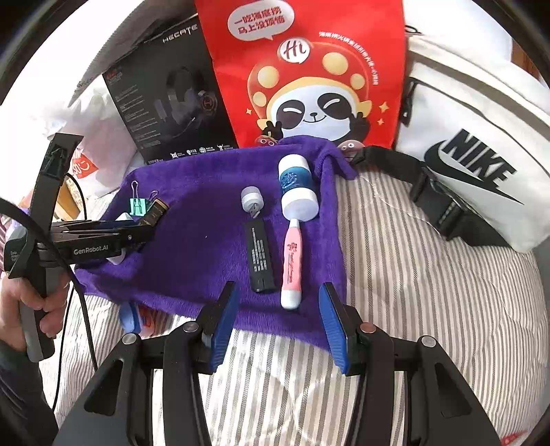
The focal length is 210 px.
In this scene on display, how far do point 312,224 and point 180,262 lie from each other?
147 millimetres

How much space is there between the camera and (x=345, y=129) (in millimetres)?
239

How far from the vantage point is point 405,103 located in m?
0.191

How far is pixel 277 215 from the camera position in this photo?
22.6 centimetres

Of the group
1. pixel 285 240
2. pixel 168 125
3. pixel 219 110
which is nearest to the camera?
pixel 285 240

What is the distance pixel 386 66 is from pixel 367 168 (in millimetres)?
142

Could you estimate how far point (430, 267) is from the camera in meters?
0.168

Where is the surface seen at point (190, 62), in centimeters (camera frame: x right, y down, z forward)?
(-11.7, -22.6, 19.3)

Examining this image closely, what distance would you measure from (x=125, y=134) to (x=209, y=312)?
1.311ft

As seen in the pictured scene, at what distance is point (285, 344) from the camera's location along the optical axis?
0.153m

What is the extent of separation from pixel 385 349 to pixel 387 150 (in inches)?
9.95

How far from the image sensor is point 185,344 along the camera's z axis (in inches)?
2.48

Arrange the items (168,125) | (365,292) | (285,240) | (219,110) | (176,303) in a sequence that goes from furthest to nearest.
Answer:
(168,125) → (219,110) → (285,240) → (365,292) → (176,303)

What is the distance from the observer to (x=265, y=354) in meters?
0.150

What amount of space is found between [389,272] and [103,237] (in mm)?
251

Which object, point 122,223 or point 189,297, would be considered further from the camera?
point 122,223

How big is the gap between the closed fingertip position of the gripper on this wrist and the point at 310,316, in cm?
4.8

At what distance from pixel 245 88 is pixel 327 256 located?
0.218 meters

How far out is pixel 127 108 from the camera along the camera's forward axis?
0.243 m

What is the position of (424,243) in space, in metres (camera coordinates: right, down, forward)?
(0.151, 0.010, 0.184)

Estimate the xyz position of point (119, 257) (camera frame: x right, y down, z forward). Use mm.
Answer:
(-213, 32, 222)

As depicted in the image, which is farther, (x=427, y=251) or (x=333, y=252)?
(x=427, y=251)

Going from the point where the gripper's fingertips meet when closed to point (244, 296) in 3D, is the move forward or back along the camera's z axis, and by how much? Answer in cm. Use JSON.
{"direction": "forward", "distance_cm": 5.0}

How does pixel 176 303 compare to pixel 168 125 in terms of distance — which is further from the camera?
pixel 168 125

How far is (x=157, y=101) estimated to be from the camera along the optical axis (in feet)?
0.782

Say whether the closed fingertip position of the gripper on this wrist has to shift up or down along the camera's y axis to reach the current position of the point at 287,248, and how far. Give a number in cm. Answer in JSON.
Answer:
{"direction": "up", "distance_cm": 2.3}

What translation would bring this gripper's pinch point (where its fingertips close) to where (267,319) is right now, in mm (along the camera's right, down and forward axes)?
(-9, 21, 4)
